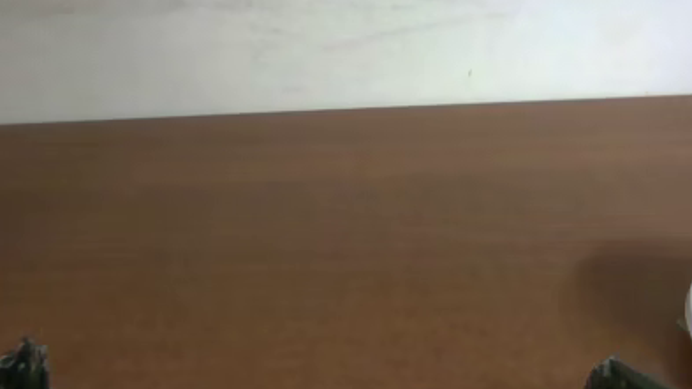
Query: Tell me the distance from the viewpoint to the spot at pixel (353, 29). In centimeters, please. Answer in a sentence.
Result: Measured from the camera, the spot at pixel (353, 29) is 58.0 cm away.
Query: From the camera, how far is the spot at pixel (272, 284), in centimeters? Answer in a sentence.
Result: In this image, the depth of the spot at pixel (272, 284) is roughly 37.8 cm.
Query: what depth is the spot at pixel (194, 374) at
In centimeters, please. Answer in a sentence.
Result: From the viewpoint of this photo, the spot at pixel (194, 374) is 31.4 cm away.
Query: How much is the distance from the spot at pixel (7, 245) to the spot at pixel (513, 125), in centimeters? Answer in a sentence.
Result: The straight-line distance between the spot at pixel (7, 245) and the spot at pixel (513, 125) is 45.9 cm.
Query: Estimate the distance between the camera and the spot at pixel (513, 125). In centimeters, please. Answer in a sentence.
Result: Relative to the camera, the spot at pixel (513, 125) sits at a depth of 57.1 cm.
Query: Compute the norm of the vector from the spot at pixel (453, 205) to the spot at pixel (194, 374). In centimeters, please. Answer in a sentence.
Result: From the spot at pixel (453, 205) to the spot at pixel (194, 374) it is 23.5 cm.
